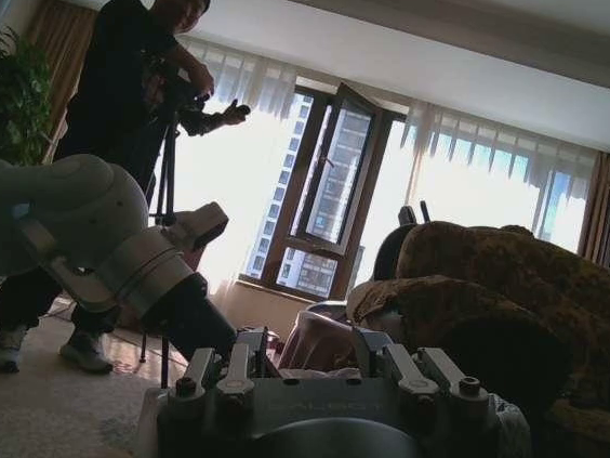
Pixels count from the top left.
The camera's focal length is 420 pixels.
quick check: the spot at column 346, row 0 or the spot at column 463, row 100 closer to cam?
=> spot at column 346, row 0
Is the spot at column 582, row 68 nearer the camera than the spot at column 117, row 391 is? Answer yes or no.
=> no
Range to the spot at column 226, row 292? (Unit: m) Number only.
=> 3.47
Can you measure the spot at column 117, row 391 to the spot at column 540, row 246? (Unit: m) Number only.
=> 1.66
